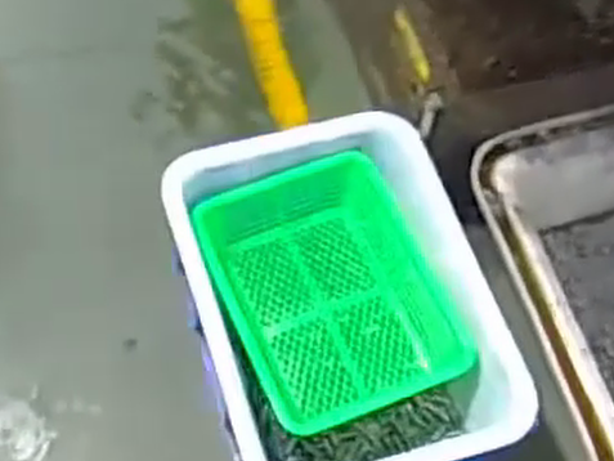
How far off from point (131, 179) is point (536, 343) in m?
0.60

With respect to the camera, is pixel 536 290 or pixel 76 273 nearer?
pixel 536 290

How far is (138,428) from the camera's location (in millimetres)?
1369

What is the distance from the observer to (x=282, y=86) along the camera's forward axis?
164.9 cm

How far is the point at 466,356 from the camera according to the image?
137.8 cm

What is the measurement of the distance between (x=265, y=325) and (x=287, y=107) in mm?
422

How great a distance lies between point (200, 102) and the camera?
63.36 inches

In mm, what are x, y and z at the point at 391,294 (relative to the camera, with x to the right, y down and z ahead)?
(117, 88, 1442)

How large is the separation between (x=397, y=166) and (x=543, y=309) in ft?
0.89

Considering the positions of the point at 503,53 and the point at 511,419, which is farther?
the point at 503,53

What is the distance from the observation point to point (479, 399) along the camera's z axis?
131.9 centimetres

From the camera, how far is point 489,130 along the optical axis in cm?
137.8

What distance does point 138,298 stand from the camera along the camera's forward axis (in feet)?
4.67

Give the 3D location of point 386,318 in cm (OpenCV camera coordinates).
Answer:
(10.9, 12.0, 142.1)

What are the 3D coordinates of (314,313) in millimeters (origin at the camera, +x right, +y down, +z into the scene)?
(10, 112, 1402)

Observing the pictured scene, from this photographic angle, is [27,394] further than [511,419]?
Yes

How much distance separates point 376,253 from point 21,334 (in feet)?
1.68

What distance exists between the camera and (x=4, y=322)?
1.45 m

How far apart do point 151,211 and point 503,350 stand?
20.22 inches

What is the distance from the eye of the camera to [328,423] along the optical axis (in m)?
1.32

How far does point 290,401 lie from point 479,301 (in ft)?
0.88
